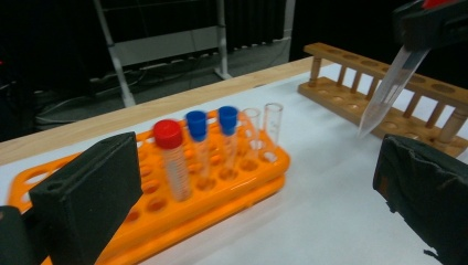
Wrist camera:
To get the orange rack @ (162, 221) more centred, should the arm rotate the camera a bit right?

No.

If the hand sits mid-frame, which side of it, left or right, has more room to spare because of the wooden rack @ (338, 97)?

Left.

